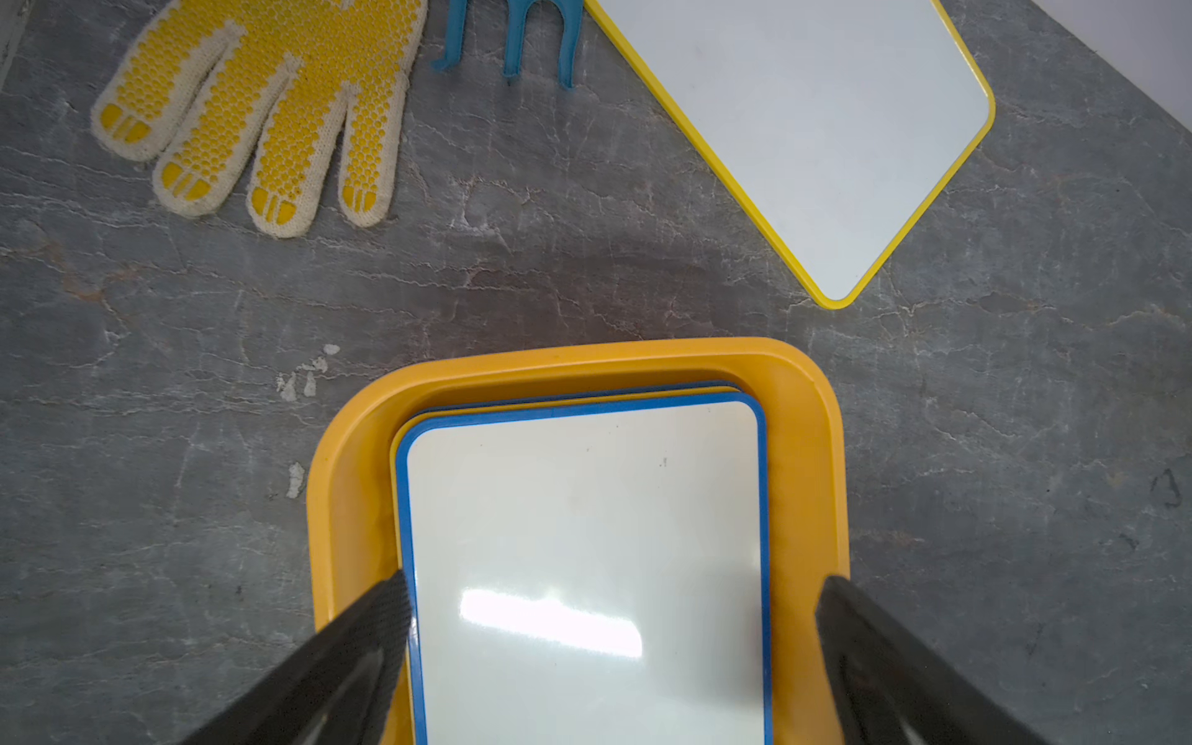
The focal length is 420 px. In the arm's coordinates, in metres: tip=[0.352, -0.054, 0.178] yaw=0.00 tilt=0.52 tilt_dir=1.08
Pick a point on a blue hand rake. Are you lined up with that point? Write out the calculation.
Blue hand rake: pixel (510, 38)
Spot straight below the gripper: (535, 466)
Error right in the picture ≈ -0.010 m
Error up in the picture ≈ 0.223 m
Picture right, in the arm's axes = (cos(yaw), sin(yaw)) = (cos(0.00), sin(0.00)) = (1.000, 0.000)
Picture up, in the arm's axes = (-sin(yaw), cos(yaw)) = (0.000, 1.000)
Move = error right * picture right + error up * picture up = -0.010 * (1.000, 0.000) + 0.223 * (0.000, 1.000) = (-0.010, 0.223) m
Goal = tip + move = (0.352, -0.054) + (-0.010, 0.223) = (0.342, 0.169) m
Distance to move = sqrt((-0.010)^2 + 0.223^2) = 0.223 m
Lined up (within 0.02 m)? 0.223 >= 0.02, so no
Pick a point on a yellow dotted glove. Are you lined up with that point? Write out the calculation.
Yellow dotted glove: pixel (270, 95)
Spot straight below the gripper: (535, 466)
Error right in the picture ≈ -0.128 m
Error up in the picture ≈ 0.177 m
Picture right, in the arm's axes = (cos(yaw), sin(yaw)) = (cos(0.00), sin(0.00)) = (1.000, 0.000)
Picture up, in the arm's axes = (-sin(yaw), cos(yaw)) = (0.000, 1.000)
Move = error right * picture right + error up * picture up = -0.128 * (1.000, 0.000) + 0.177 * (0.000, 1.000) = (-0.128, 0.177) m
Goal = tip + move = (0.352, -0.054) + (-0.128, 0.177) = (0.224, 0.123) m
Distance to move = sqrt((-0.128)^2 + 0.177^2) = 0.218 m
Lined up (within 0.02 m)? 0.218 >= 0.02, so no
